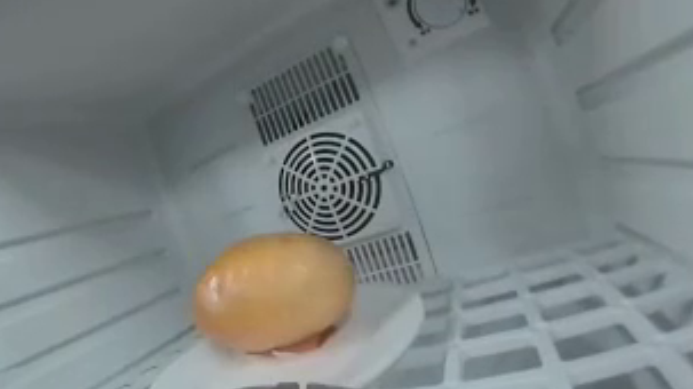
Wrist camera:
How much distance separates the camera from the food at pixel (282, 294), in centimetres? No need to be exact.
approx. 16 centimetres
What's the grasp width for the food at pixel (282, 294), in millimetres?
approx. 57 millimetres
